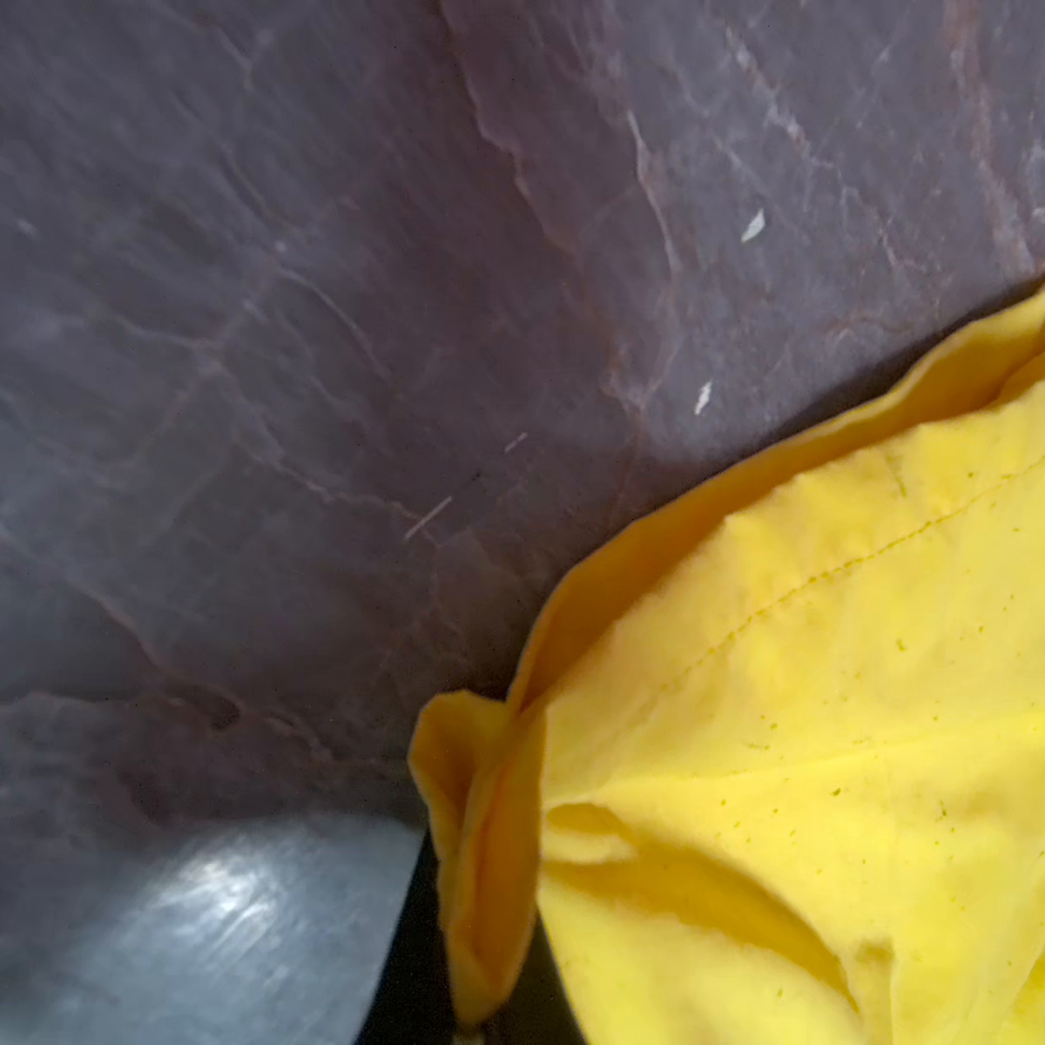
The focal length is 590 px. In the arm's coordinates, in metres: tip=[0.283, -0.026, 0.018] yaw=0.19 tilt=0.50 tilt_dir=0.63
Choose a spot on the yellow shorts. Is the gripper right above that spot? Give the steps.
Yellow shorts: at (904, 677)
Spot straight below the gripper: (432, 812)
Error right in the image ~ 0.114 m
Error up in the image ~ 0.004 m
Image right, in the arm's axes = (cos(yaw), sin(yaw)) = (cos(0.19), sin(0.19)) = (0.982, 0.189)
Image up, in the arm's axes = (-sin(yaw), cos(yaw)) = (-0.189, 0.982)
Move = error right * image right + error up * image up = 0.114 * (0.982, 0.189) + 0.004 * (-0.189, 0.982) = (0.111, 0.025) m
New position = tip + move = (0.283, -0.026) + (0.111, 0.025) = (0.394, -0.001) m
Distance to move = sqrt(0.111**2 + 0.025**2) = 0.114 m
Lined up (within 0.02 m)? 0.114 >= 0.02, so no
